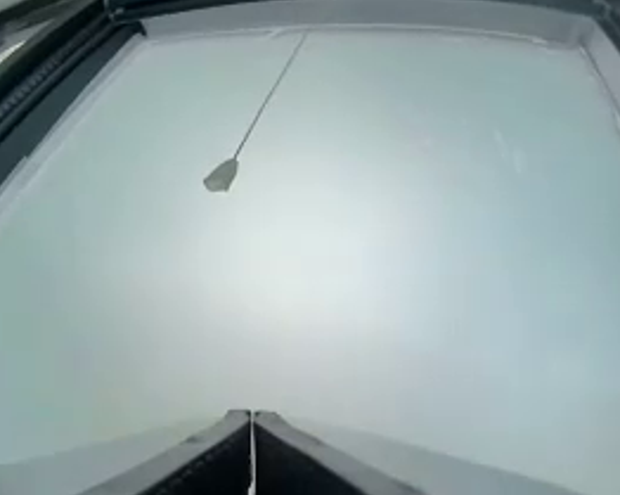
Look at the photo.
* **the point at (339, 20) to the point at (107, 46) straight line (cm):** 40.3
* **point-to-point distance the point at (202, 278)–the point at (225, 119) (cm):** 21.4
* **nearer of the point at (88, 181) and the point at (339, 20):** point at (88, 181)
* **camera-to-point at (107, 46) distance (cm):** 51.3
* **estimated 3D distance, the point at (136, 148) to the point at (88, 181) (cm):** 7.1
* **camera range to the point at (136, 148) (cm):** 39.4
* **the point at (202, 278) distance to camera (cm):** 28.8
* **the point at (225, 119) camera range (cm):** 40.4
